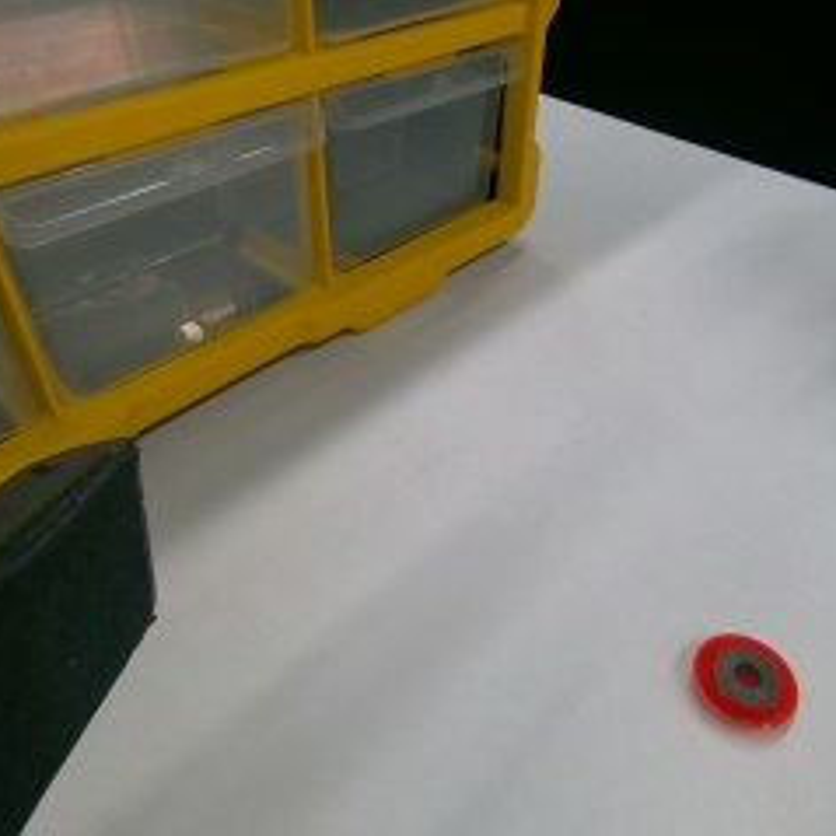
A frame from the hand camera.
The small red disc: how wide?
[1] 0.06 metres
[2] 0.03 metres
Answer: 2
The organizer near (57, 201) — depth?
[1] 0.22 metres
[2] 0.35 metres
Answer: 1
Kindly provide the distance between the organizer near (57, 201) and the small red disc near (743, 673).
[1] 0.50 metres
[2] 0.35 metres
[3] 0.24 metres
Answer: 3
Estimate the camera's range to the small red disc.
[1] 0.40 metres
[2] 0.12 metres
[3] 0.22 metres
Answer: 3
